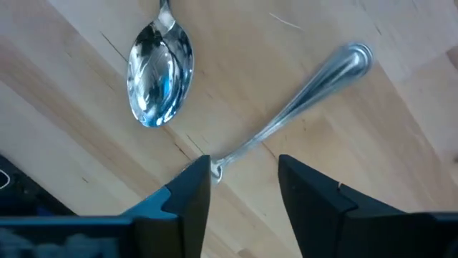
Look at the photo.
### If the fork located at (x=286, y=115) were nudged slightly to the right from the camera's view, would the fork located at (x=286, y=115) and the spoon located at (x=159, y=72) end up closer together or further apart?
Further apart.

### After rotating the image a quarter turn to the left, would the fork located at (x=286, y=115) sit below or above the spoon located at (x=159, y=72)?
Above.

